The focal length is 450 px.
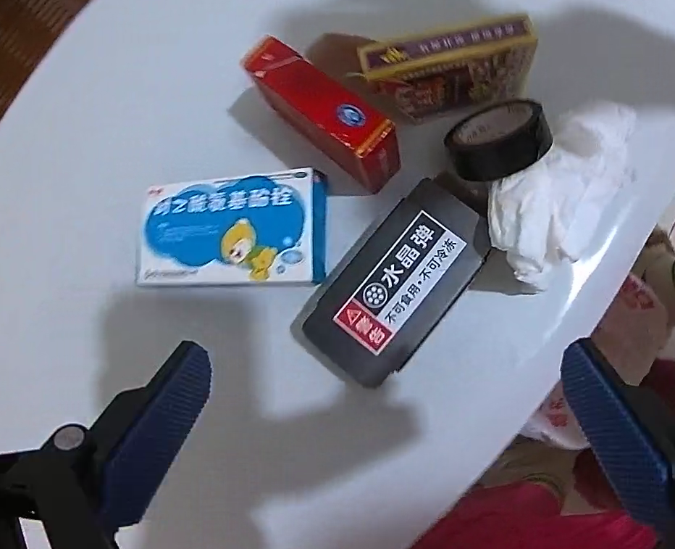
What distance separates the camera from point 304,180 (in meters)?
0.23

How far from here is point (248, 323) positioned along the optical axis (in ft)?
0.82

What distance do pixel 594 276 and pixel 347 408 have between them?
0.15 metres

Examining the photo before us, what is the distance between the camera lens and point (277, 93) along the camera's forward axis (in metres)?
0.21

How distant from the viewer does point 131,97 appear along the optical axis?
285 mm

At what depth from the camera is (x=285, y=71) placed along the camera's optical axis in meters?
0.20

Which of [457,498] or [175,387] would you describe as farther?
[457,498]

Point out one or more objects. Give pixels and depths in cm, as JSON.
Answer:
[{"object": "white table", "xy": [99, 384], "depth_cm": 26.4}, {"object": "purple-and-yellow box", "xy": [450, 65], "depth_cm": 18.9}, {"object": "blue-and-white medicine box", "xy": [237, 228], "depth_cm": 23.3}, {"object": "black labelled box", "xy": [396, 283], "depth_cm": 20.9}, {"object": "red box", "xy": [320, 112], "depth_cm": 19.6}, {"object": "crumpled white tissue", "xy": [563, 188], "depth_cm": 19.5}]

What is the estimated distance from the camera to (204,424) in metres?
0.25

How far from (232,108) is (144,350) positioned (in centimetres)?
16.4

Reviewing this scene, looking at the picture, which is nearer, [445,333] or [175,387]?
[175,387]

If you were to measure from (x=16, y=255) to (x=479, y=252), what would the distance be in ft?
1.12

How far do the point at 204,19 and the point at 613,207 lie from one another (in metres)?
0.31

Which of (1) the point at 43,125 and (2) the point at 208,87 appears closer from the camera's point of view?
(2) the point at 208,87

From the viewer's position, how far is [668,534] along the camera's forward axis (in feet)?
0.15

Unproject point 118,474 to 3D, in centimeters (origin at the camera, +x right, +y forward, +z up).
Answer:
(-4.2, 7.1, -3.9)

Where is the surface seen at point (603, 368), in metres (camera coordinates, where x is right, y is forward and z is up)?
(0.060, 0.088, -0.024)

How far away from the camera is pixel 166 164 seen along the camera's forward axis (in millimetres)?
271
